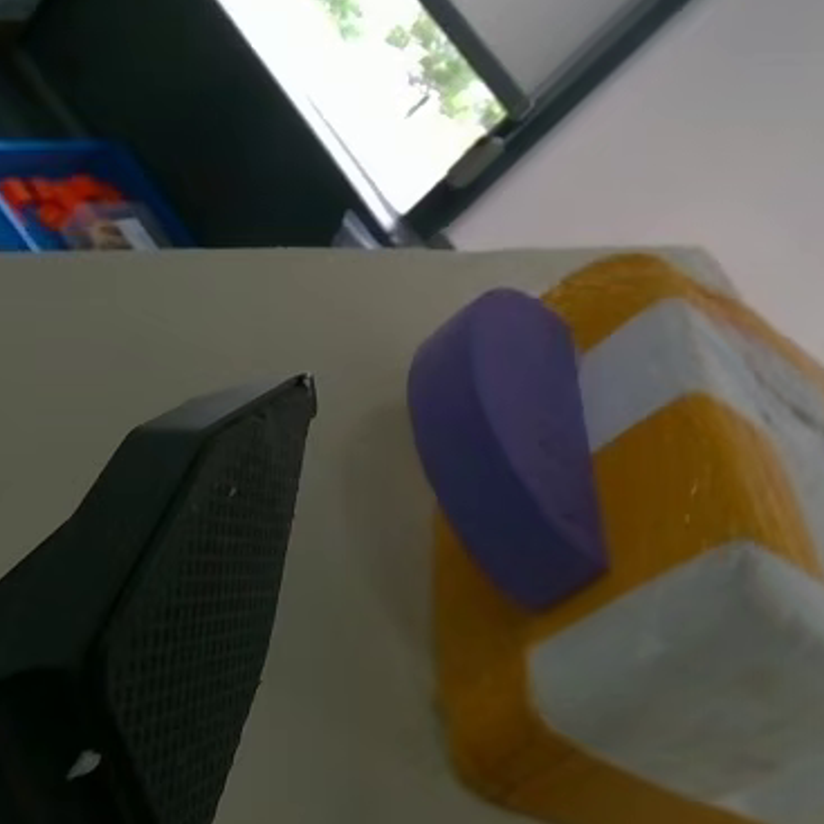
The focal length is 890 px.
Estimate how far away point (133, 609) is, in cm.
6.1
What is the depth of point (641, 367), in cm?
24.4
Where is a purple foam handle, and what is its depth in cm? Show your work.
Position in the image: (497, 407)
Opposite edges: (422, 464), (586, 440)
Apparent size = sqrt((586 - 422)^2 + (464 - 440)^2) = 166 px
True size ≈ 4.4 cm
Depth = focal length * true size / apparent size = 890 * 4.4 / 166 = 23.6 cm
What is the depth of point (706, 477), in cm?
20.7
